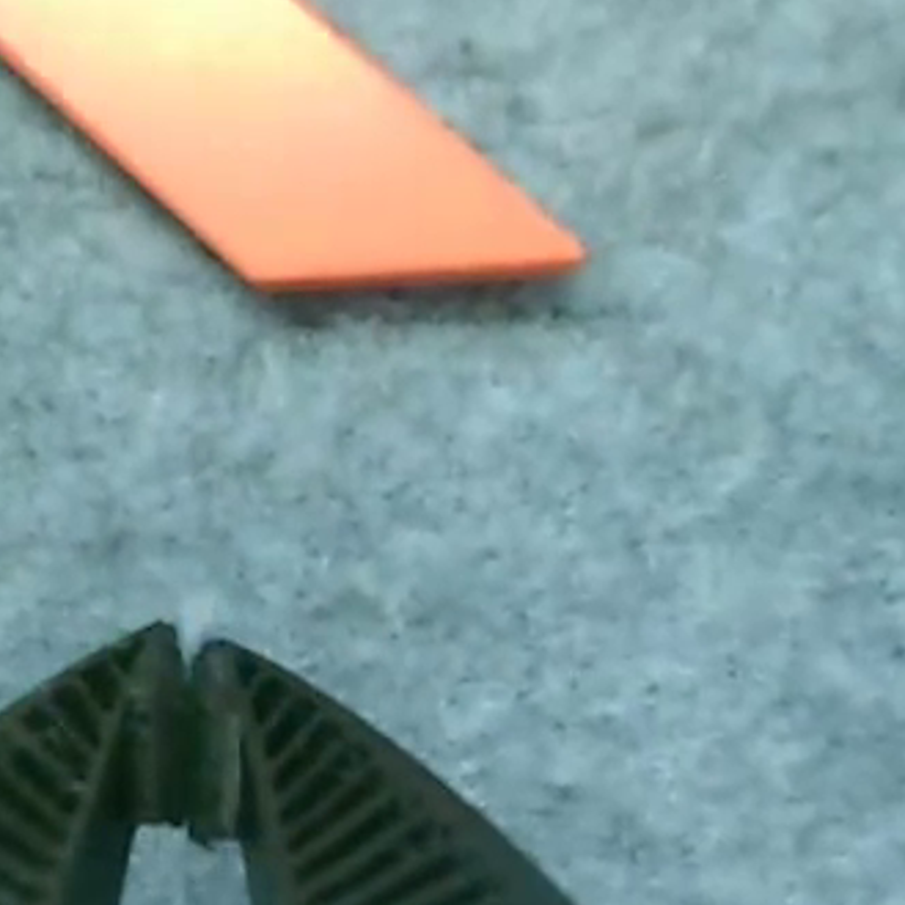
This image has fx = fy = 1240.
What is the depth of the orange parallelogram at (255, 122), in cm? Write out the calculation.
Actual size ≈ 2.6 cm
Edges: (173, 215), (335, 32)
Size in the image = √((335 − 173)² + (215 − 32)²) = 244 px
Depth = focal length × actual size / size in the image = 1240 × 2.6 / 244 = 13.2 cm
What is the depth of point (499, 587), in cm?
13.8
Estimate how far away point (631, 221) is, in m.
0.136
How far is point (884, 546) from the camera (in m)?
0.134
